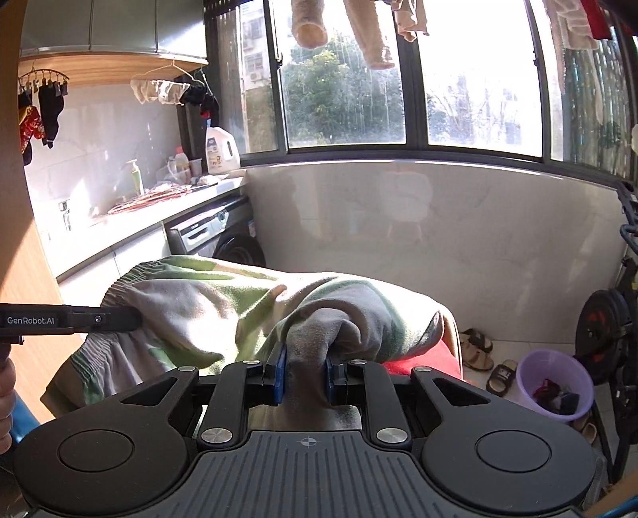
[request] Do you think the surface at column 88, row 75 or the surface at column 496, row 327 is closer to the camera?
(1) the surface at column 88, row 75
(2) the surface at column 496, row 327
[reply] 1
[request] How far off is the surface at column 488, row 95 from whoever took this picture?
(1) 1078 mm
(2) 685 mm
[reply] 1
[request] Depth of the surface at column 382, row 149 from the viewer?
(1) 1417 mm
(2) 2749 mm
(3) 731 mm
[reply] 1
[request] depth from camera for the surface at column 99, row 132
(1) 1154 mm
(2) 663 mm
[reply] 1
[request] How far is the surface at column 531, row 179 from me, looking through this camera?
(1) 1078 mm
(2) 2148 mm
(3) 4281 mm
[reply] 1
